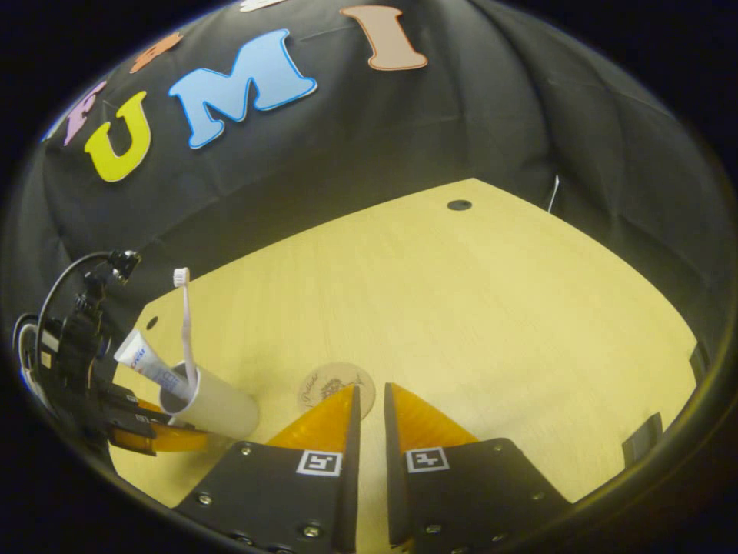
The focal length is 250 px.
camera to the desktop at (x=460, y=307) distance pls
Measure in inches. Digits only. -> 11.2
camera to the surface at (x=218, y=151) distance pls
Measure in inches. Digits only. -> 17.9
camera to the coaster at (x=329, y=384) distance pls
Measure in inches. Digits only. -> 9.4
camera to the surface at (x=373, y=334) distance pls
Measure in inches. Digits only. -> 11.3
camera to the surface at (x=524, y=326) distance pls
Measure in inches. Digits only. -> 9.2
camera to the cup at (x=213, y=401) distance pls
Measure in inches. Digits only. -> 6.5
